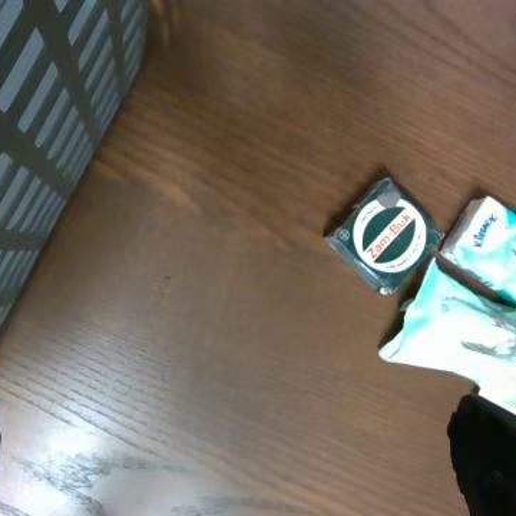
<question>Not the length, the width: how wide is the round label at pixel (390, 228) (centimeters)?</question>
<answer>That'd be about 5.4 cm.</answer>
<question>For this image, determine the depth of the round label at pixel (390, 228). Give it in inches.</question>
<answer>Around 13.5 in.</answer>
